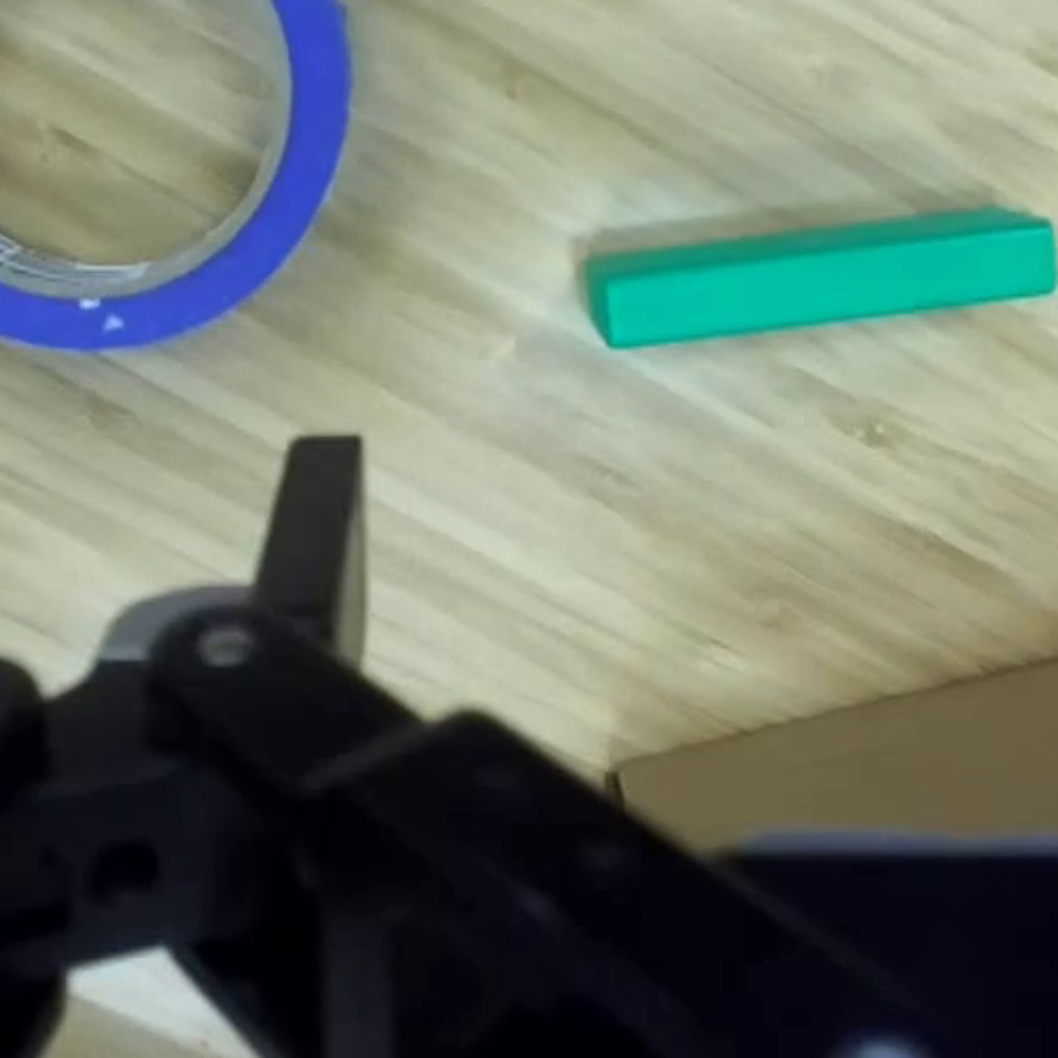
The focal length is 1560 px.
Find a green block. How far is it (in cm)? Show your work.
Location: (823, 280)
Edge pixels: (587, 304), (1054, 247)
Size in the image = √((1054 - 587)² + (304 - 247)²) = 470 px
Actual size ≈ 9.3 cm
Depth = focal length × actual size / size in the image = 1560 × 9.3 / 470 = 30.9 cm
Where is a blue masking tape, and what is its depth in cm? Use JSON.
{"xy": [316, 66], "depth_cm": 29.7}
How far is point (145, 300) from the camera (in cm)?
30.2
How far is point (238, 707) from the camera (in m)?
0.108
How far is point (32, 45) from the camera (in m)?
0.315
